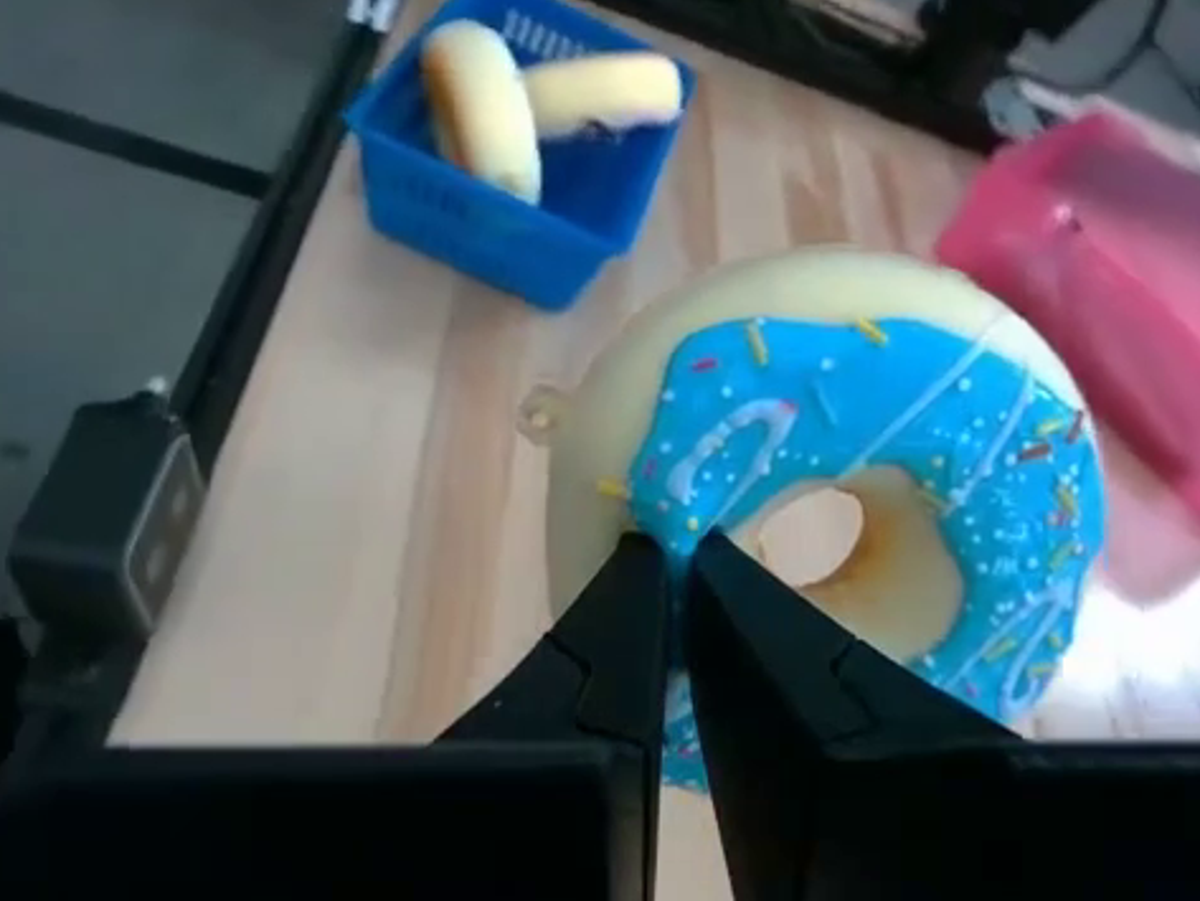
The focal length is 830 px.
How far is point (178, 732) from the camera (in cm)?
22.6
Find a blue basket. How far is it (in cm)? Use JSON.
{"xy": [534, 249], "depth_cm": 32.8}
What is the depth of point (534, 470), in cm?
31.4
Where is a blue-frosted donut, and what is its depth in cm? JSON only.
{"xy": [800, 402], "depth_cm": 10.2}
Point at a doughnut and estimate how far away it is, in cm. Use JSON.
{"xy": [483, 128], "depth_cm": 30.6}
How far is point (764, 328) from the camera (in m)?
0.102
